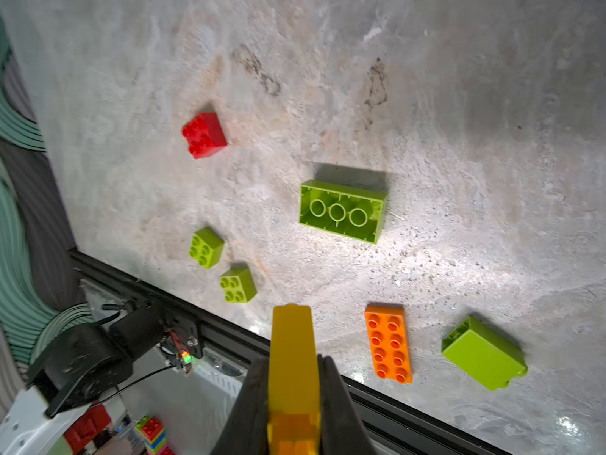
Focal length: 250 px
> Given the spot at pixel [541, 368] and the spot at pixel [200, 108], return the one farther from the camera.
spot at pixel [200, 108]
> How far away from the viewer does the spot at pixel [92, 29] sit in mm? Digits only.
286
> Who is nearer to the camera, the spot at pixel [450, 352] or the spot at pixel [419, 83]?
spot at pixel [419, 83]
> distance from camera to the spot at pixel [591, 209] in mm? Digits only.
149
> Could you work out the distance between the spot at pixel [92, 29] and the spot at pixel [541, 368] in mm? Digits only.
528
